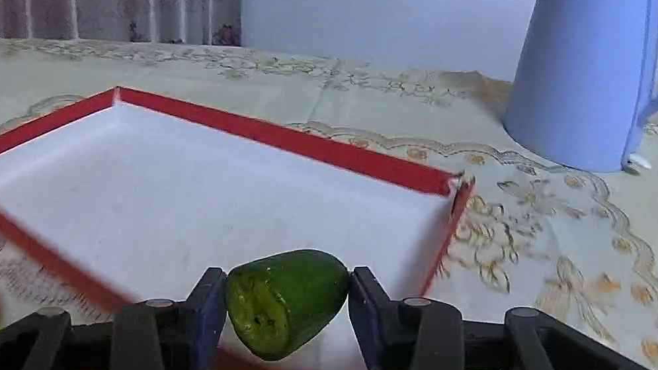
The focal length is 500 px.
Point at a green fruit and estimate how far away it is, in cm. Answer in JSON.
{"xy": [282, 298], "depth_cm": 11.6}
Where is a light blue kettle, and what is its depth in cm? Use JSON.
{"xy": [583, 98], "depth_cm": 40.3}
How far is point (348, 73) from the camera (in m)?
0.610
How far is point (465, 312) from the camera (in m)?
0.255
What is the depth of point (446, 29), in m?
1.062
